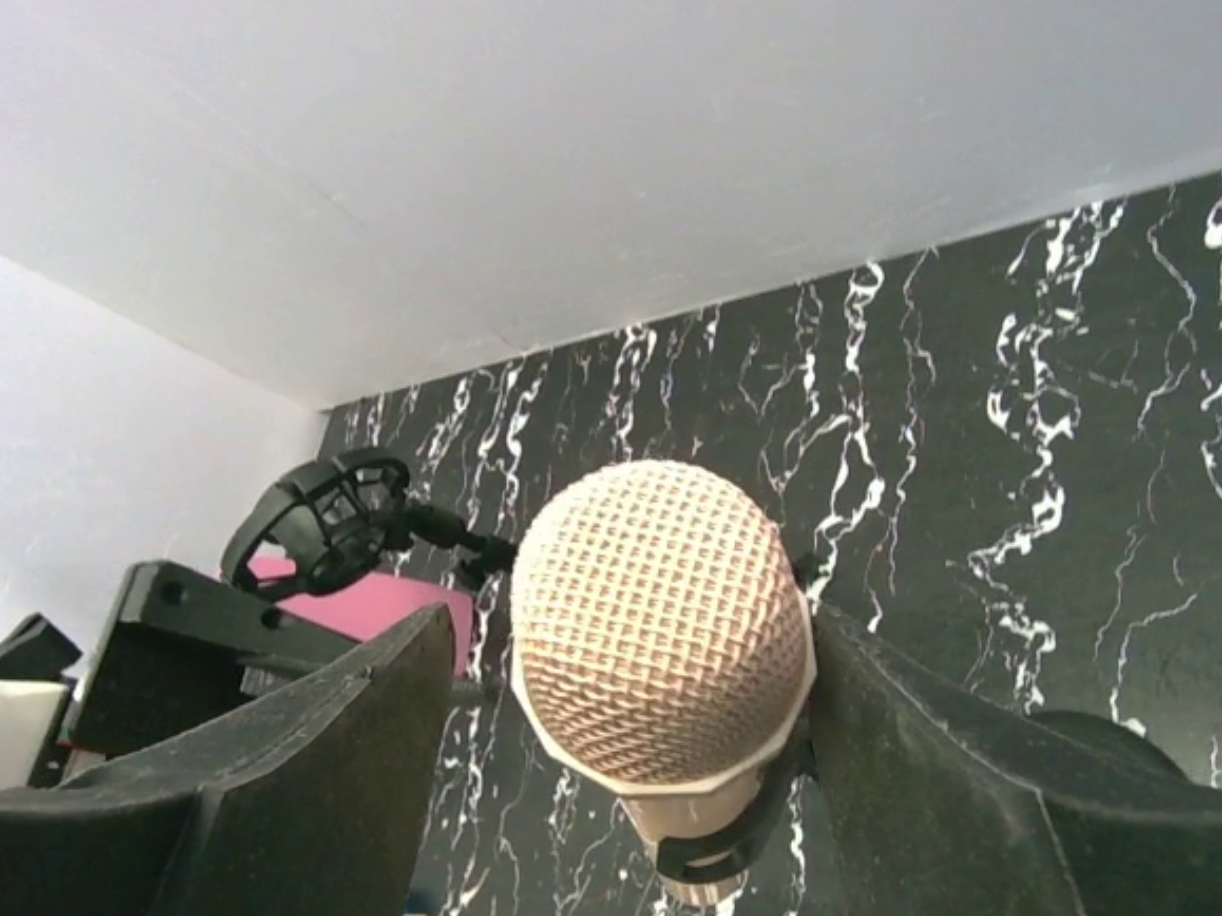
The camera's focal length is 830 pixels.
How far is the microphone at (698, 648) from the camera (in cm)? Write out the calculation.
True size ≈ 4.4 cm
Opposite edges: (564, 763), (790, 570)
Apparent size = √((790 - 564)² + (763 - 570)²) = 297 px
Depth = focal length × true size / apparent size = 830 × 4.4 / 297 = 12.3 cm
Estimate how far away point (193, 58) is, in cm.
55.9
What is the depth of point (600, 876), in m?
0.556
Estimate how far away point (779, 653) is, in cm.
11.9
